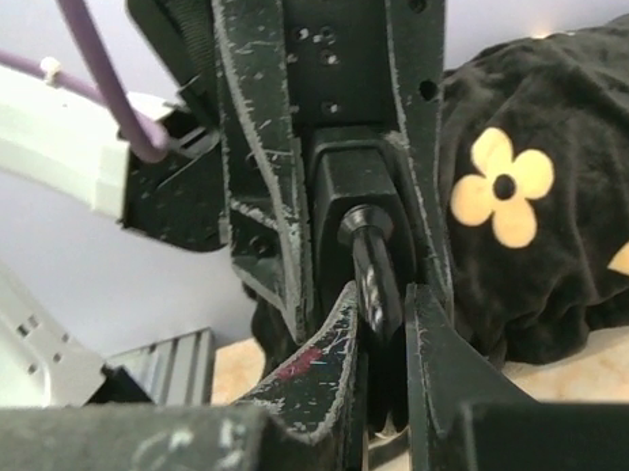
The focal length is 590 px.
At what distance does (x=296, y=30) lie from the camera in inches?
7.97

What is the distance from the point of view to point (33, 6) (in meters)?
0.648

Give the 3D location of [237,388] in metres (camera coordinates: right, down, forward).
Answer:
(-0.083, 0.171, 0.687)

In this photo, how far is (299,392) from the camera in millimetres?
82

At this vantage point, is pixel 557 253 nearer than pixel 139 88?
Yes

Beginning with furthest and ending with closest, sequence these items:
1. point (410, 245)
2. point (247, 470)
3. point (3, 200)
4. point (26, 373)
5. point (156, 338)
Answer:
point (156, 338), point (3, 200), point (26, 373), point (410, 245), point (247, 470)

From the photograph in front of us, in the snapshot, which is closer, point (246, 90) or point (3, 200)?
point (246, 90)

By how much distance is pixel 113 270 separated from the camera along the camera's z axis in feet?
2.528

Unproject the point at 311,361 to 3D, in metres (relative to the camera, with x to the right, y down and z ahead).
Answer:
(0.000, 0.020, 0.096)

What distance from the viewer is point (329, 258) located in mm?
149

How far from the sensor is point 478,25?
69.3 cm

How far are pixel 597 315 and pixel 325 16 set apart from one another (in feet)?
1.602

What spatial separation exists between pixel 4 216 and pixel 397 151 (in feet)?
2.190

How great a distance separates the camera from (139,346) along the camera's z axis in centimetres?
81.6

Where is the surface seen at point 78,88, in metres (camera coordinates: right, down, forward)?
(-0.124, -0.079, 0.335)

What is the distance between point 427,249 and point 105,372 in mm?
382

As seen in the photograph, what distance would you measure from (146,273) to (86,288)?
0.239 feet

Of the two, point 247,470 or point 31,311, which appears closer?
point 247,470

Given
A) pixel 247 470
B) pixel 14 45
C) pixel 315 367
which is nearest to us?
pixel 247 470

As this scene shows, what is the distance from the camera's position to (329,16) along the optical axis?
20.2cm

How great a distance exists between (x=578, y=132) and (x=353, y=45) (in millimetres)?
409

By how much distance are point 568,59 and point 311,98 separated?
0.444m

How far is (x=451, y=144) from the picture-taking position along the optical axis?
0.545 m
